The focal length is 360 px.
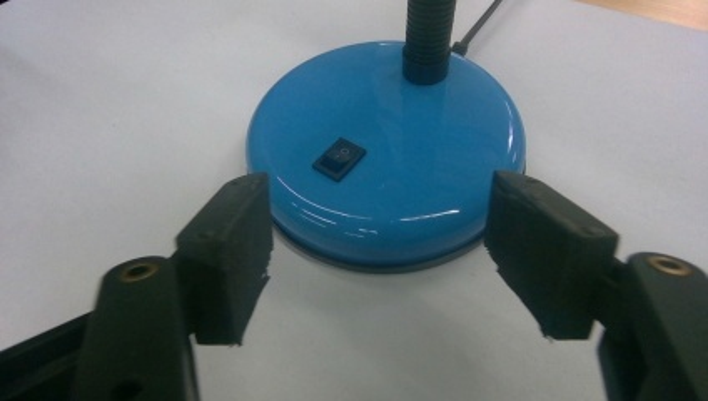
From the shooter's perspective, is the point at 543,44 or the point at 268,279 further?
the point at 543,44

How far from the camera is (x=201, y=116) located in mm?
221

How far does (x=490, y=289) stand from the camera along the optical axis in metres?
0.152

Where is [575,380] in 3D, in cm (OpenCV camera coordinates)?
(8.1, 6.6, 13.1)

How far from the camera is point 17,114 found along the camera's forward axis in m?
0.234

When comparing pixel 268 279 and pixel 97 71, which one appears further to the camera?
pixel 97 71

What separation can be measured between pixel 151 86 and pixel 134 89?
0.011 meters

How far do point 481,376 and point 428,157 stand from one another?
90 millimetres

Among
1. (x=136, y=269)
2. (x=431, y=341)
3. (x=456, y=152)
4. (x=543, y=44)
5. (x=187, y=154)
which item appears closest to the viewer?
(x=136, y=269)

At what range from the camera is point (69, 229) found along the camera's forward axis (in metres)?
0.181

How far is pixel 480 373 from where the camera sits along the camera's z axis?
135mm

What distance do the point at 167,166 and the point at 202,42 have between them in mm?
116

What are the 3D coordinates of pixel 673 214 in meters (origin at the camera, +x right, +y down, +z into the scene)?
(0.147, 0.007, 0.165)

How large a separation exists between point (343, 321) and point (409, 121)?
0.318 feet

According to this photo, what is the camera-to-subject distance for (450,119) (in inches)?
6.86

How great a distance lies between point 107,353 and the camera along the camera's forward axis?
0.167ft

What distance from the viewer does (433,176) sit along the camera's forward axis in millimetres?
157
